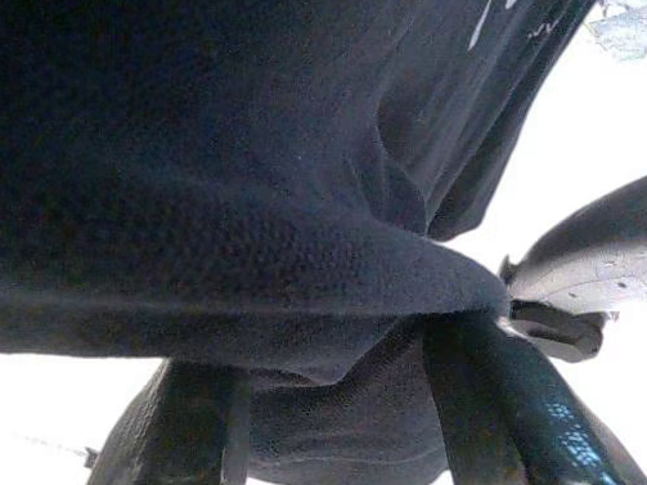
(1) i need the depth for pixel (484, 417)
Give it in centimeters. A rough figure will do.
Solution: ~7cm
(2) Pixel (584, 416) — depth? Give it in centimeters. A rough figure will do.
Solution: ~6cm
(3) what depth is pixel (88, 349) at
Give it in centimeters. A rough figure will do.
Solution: ~6cm
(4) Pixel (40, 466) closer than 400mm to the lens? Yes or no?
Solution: no
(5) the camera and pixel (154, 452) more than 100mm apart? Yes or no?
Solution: no
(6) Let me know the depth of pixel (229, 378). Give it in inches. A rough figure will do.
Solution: ~3in
